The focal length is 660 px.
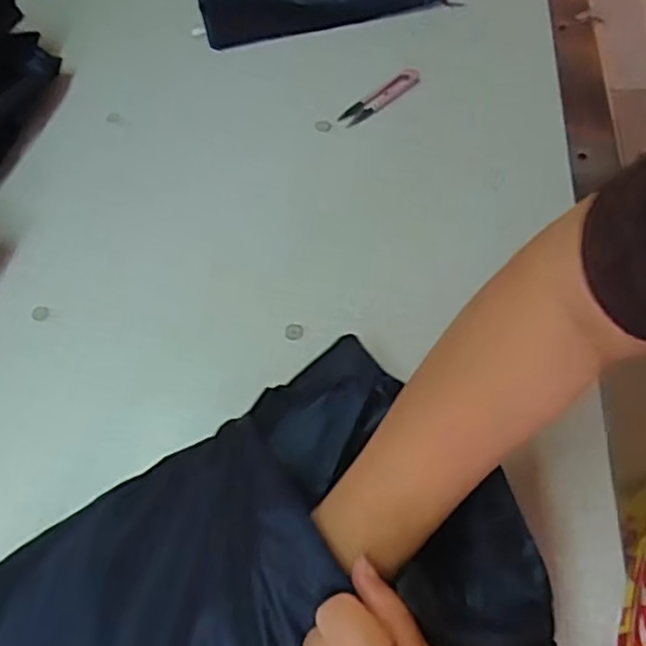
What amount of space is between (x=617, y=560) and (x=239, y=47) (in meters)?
0.624

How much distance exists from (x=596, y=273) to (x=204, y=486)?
9.57 inches

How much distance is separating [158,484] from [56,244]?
1.023 ft

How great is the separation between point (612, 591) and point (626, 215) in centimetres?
26.7

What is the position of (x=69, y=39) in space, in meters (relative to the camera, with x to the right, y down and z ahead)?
(-0.285, -0.318, 0.722)

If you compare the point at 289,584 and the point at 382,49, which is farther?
the point at 382,49

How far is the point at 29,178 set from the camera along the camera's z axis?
2.117 feet

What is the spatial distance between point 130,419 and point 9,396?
0.103 metres

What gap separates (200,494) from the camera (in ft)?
1.255

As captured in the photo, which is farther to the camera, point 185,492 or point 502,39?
point 502,39

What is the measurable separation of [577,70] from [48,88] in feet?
1.978

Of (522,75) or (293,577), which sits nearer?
(293,577)

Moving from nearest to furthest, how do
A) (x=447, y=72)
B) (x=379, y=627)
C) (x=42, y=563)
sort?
(x=379, y=627) → (x=42, y=563) → (x=447, y=72)

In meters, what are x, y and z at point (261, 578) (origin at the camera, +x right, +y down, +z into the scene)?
(-0.033, 0.132, 0.344)

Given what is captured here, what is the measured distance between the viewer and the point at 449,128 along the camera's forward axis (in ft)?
2.360

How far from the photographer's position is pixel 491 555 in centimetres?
35.2

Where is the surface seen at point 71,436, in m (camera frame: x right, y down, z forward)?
(-0.196, 0.088, 0.507)

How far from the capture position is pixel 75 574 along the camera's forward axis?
0.372 m

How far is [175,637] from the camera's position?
342 millimetres

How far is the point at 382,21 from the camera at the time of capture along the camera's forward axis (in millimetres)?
753

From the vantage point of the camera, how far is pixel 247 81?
734mm

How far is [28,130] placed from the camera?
0.672 m

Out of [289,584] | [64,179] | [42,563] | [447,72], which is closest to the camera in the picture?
[289,584]
